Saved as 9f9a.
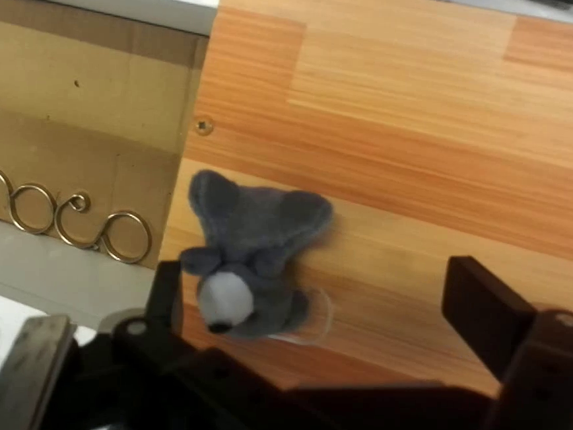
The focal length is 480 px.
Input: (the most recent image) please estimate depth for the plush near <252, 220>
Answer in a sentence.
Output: The depth is 18.0 cm.
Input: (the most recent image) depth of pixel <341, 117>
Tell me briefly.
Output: Somewhere near 19.5 cm.
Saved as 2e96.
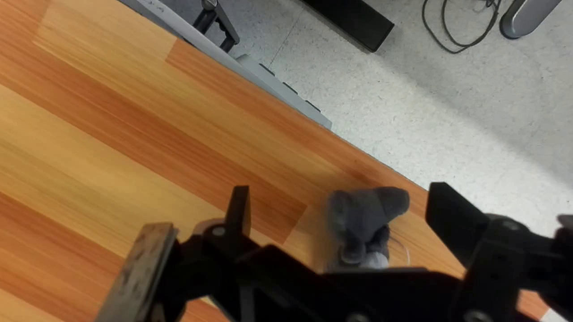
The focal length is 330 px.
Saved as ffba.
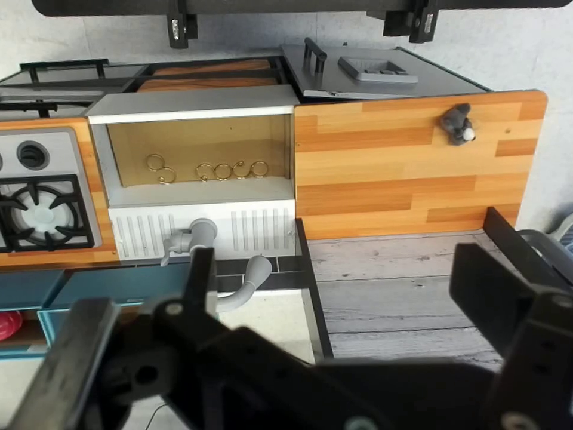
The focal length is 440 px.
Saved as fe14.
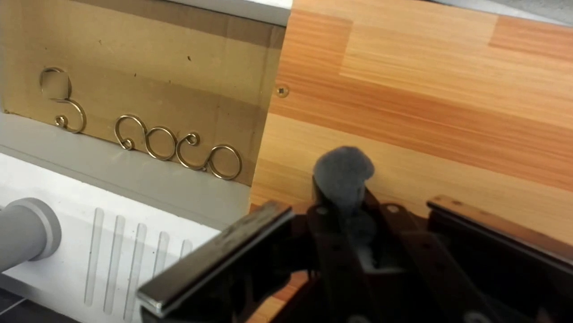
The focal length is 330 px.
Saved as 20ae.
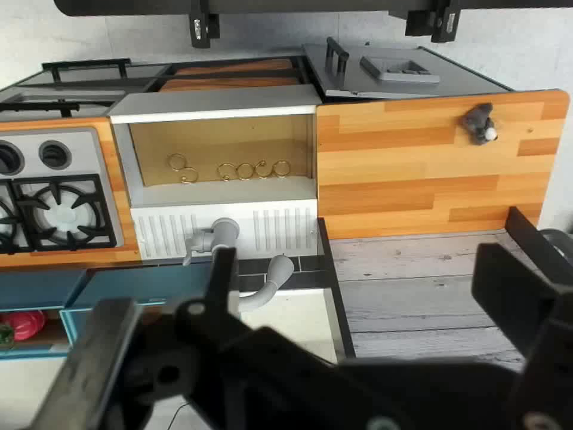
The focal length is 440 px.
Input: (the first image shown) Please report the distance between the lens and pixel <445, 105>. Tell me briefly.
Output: 18.9 cm from the camera.
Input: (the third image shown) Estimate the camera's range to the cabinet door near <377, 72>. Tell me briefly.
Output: Looks like 87.2 cm.
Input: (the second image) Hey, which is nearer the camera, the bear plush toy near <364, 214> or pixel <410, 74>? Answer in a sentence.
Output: The bear plush toy near <364, 214> is closest.
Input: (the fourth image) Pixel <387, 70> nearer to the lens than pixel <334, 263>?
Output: no
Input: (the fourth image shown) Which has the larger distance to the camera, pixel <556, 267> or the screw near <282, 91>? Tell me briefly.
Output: The screw near <282, 91>.
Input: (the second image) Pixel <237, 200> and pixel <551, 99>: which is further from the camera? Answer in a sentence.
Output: That's pixel <551, 99>.
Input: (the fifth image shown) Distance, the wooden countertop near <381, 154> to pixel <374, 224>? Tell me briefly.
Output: Around 14.1 cm, point to point.
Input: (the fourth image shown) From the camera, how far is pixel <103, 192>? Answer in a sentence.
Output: That's 26.5 cm.
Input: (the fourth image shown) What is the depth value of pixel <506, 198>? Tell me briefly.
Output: Estimated at 18.1 cm.
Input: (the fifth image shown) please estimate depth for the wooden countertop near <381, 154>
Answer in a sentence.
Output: That's 76.8 cm.
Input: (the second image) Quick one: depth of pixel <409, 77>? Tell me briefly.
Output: 83.5 cm, roughly.
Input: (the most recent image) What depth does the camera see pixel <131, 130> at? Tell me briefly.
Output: 78.6 cm, roughly.
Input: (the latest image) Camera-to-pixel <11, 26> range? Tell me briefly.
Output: Roughly 118.4 cm.
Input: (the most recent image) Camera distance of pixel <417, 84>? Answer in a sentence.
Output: The camera is 81.7 cm from pixel <417, 84>.
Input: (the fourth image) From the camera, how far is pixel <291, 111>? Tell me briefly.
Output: About 20.6 cm.
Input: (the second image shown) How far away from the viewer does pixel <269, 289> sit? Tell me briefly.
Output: Maybe 8.7 cm.
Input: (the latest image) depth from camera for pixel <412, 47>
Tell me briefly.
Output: Maybe 127.1 cm.
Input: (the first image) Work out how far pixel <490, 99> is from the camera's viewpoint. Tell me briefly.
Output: Roughly 18.6 cm from the viewpoint.
